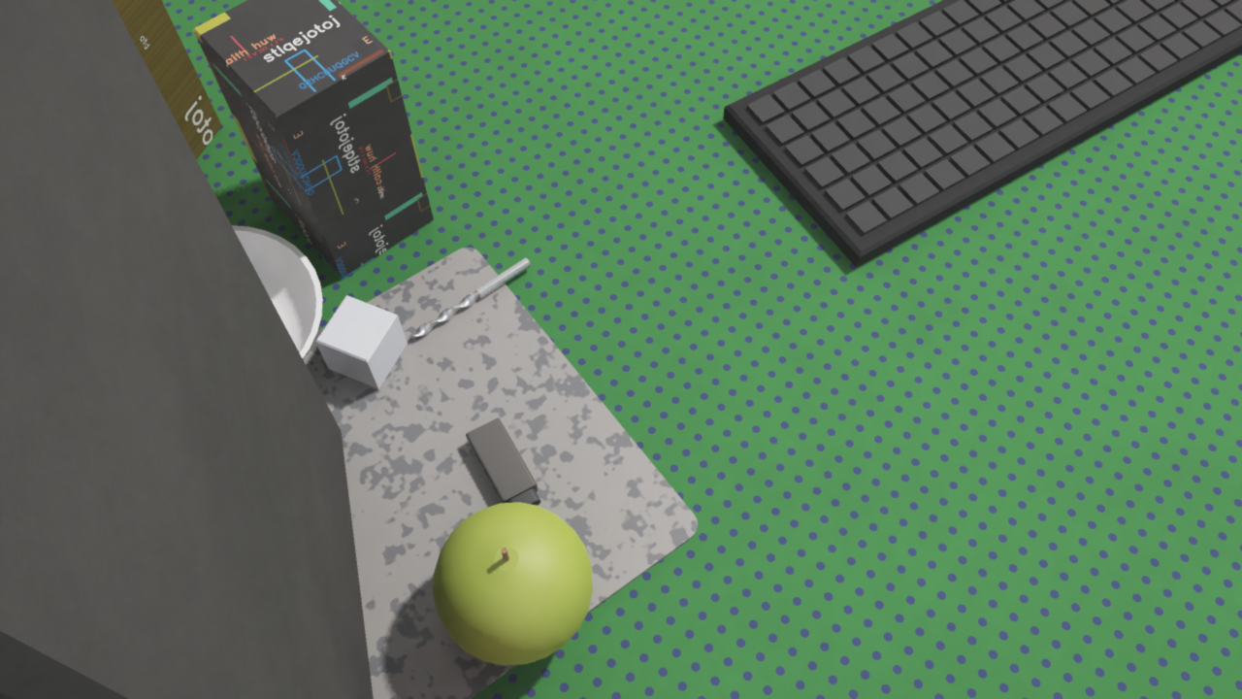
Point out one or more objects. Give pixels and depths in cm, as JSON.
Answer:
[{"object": "block", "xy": [362, 342], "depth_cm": 53.2}]

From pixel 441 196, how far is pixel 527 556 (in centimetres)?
25.9

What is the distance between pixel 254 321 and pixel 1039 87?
481mm

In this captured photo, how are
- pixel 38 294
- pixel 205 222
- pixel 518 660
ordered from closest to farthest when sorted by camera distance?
pixel 38 294, pixel 205 222, pixel 518 660

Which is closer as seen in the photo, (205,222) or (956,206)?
(205,222)

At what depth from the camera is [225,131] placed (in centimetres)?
64.4

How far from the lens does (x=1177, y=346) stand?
0.567 metres

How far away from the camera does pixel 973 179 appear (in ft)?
1.990

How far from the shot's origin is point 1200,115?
2.129 feet

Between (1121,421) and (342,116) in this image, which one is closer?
(342,116)

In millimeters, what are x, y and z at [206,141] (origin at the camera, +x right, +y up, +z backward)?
(-249, 125, -635)

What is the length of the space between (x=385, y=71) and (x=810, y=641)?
333mm

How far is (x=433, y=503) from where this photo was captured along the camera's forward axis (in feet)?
1.708

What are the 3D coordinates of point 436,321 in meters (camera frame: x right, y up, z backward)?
(-0.099, 0.015, -0.567)

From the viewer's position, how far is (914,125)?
0.627 m

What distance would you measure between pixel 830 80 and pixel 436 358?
29.1cm

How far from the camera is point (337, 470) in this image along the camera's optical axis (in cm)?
50.4

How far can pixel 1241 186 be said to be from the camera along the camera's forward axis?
0.621 m
